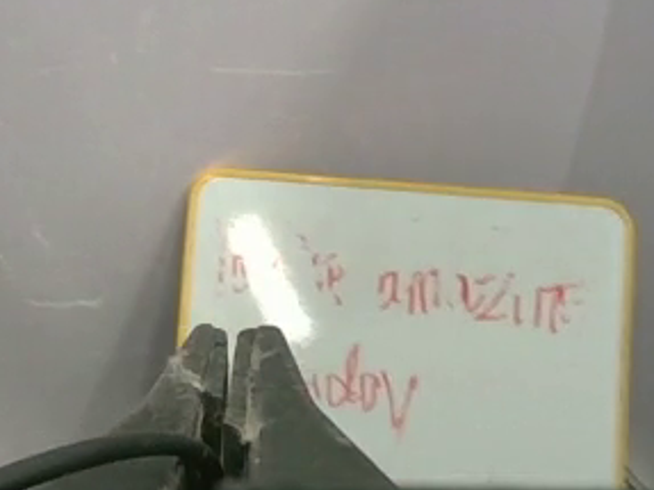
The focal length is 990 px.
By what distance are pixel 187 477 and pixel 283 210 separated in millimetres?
673

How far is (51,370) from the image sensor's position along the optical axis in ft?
2.592

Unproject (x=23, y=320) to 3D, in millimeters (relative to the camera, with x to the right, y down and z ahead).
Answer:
(-235, 58, 755)

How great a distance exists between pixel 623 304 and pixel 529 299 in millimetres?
75

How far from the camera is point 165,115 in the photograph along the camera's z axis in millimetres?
717

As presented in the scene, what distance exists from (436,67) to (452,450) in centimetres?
30.4

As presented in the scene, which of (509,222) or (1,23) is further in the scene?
(509,222)

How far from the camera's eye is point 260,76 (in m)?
0.736

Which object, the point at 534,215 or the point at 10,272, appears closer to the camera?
the point at 10,272

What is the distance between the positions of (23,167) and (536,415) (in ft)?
1.401

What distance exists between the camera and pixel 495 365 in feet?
2.527

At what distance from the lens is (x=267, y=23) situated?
716 millimetres

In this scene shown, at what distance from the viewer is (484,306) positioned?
2.533 ft

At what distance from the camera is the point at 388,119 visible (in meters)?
0.809

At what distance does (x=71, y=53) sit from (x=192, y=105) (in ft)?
0.328

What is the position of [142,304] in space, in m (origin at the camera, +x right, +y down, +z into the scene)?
(-0.150, 0.048, 0.796)

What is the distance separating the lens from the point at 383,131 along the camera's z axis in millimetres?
815

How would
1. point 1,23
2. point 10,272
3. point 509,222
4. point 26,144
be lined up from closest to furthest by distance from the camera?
point 1,23 → point 26,144 → point 10,272 → point 509,222

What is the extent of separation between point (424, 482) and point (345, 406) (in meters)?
0.084

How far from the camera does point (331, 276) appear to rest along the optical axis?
0.761 m

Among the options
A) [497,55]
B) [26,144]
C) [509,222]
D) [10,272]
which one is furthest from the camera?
[497,55]

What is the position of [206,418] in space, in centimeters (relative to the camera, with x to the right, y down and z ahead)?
(-1.3, 1.8, 10.4)
